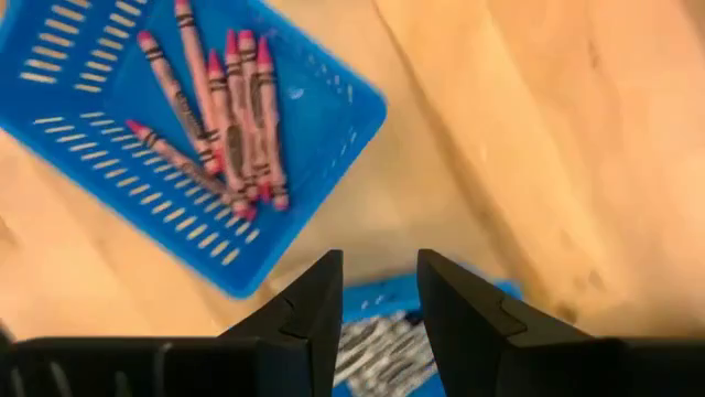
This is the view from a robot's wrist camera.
Input: How far off is pixel x=202, y=120 from whoever took this picture?
Output: Roughly 206 millimetres.
Input: How far apart, point to point, are pixel x=490, y=178 and pixel x=202, y=120?
Output: The distance is about 167 millimetres.
Input: how far behind pixel x=357, y=138, depth-wise, is pixel x=490, y=178?
Output: Something like 50 millimetres.
Input: How far back from the lens is pixel x=73, y=331?
Output: Around 246 millimetres.
Input: Please tell me the depth of pixel x=529, y=148 as seen from the camera.
Output: Close to 188 millimetres.
Input: I need the actual distance from pixel x=13, y=178 to pixel x=529, y=148, not the on-screen one.
Output: About 315 millimetres, straight-line.
Input: How far is pixel x=390, y=299 from where the picture was taken?
Output: 175 millimetres.
Input: What's the camera's distance to pixel x=13, y=178?
Output: That's 227 millimetres.
